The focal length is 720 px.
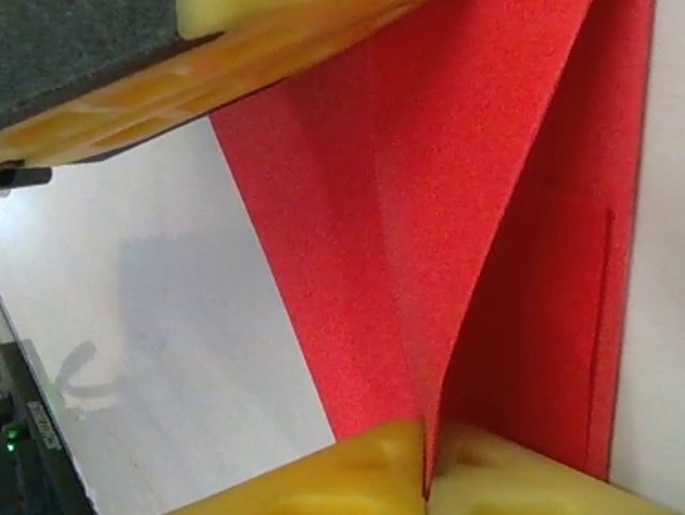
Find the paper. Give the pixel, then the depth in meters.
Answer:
(467, 182), 0.088 meters

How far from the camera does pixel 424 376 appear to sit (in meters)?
0.10

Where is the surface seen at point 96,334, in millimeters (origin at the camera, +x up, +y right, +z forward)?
(-28, -89, 276)

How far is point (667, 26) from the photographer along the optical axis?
0.06 m

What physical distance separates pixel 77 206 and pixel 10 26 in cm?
22.6

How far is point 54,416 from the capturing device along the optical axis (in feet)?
1.21

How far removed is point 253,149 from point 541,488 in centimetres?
8.9

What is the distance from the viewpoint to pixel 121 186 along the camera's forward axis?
0.740 ft

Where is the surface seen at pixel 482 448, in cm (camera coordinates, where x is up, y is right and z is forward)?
(-2.2, 1.6, 8.3)

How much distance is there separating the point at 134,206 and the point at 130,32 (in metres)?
0.16

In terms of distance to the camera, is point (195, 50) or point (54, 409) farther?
point (54, 409)

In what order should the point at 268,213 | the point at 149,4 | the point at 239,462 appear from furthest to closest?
the point at 239,462, the point at 268,213, the point at 149,4

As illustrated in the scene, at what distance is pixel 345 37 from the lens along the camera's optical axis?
0.09m

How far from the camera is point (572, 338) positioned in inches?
3.12

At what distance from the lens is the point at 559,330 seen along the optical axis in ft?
0.27

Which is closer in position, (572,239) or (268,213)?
(572,239)

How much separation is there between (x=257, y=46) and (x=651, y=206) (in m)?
0.04

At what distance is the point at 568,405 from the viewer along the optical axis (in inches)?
3.20
